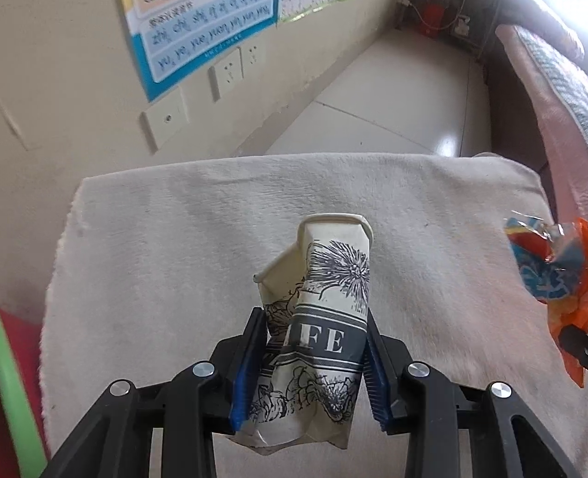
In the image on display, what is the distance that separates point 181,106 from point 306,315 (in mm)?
504

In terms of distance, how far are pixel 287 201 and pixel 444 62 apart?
1754mm

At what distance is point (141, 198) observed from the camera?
227 mm

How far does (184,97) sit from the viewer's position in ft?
1.48

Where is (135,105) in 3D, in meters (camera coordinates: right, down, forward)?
(-0.249, -0.208, 0.360)

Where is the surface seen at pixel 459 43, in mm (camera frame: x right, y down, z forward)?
(1160, -1433, 1432)

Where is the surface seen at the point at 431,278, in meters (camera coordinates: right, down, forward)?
(0.107, 0.030, 0.203)

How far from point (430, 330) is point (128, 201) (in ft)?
0.90

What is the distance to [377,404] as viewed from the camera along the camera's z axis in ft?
0.24

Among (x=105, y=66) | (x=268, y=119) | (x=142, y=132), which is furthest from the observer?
(x=268, y=119)

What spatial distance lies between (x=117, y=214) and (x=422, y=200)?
0.27 metres

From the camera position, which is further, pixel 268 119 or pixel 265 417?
pixel 268 119

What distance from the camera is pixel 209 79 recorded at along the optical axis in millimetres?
482

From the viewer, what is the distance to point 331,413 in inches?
3.07

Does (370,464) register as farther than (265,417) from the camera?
Yes

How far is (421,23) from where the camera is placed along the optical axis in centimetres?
142.5

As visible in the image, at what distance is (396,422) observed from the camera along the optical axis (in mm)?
60

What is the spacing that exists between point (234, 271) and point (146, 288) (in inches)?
2.79

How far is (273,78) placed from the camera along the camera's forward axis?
2.264 feet

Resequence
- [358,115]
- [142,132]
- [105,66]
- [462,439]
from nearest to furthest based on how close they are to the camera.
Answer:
[462,439]
[105,66]
[142,132]
[358,115]

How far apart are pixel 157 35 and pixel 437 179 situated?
17.11 inches

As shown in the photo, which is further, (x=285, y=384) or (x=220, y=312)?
(x=220, y=312)

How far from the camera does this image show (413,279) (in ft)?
0.67
